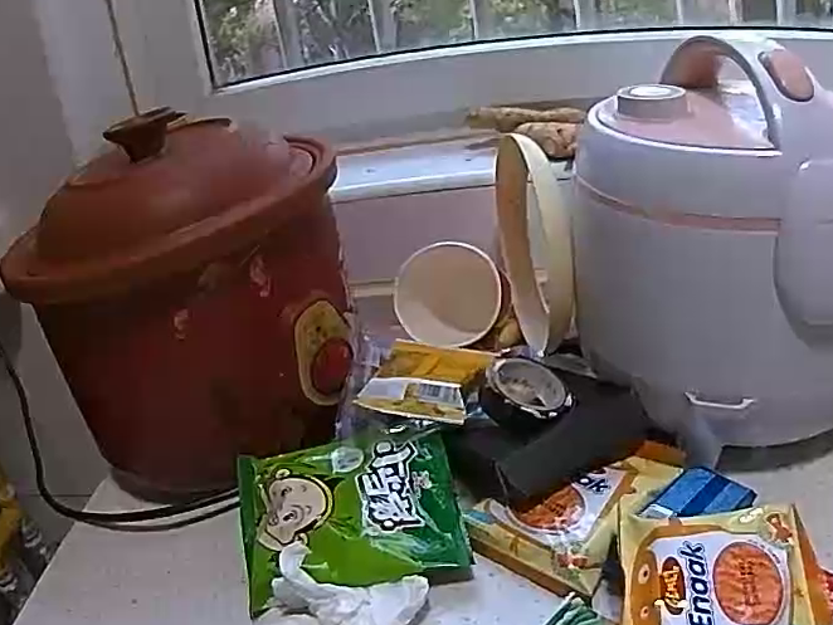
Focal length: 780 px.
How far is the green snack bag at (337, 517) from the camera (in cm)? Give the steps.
True span ≈ 12.8 cm
Edge pixels: (240, 535), (457, 496)
Apparent span = √((457 − 240)² + (535 − 496)²) = 220 px
Distance from the camera = focal length × true span / apparent span = 780 × 12.8 / 220 = 45.4 cm
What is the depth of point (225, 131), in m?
0.450
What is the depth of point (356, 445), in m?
0.456
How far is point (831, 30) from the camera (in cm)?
63.3
